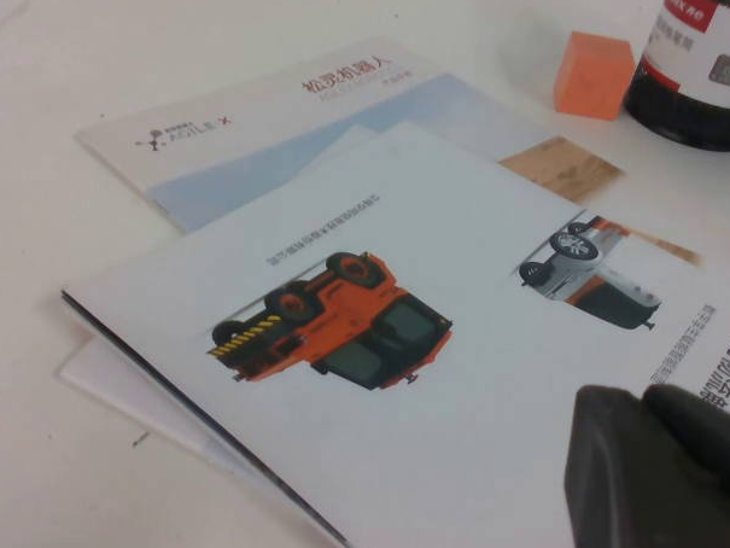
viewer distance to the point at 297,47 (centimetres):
48.1
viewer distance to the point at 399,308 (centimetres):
30.1
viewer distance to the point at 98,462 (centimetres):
24.6
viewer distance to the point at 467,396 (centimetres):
26.8
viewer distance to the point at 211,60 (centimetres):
45.7
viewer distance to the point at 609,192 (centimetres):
38.3
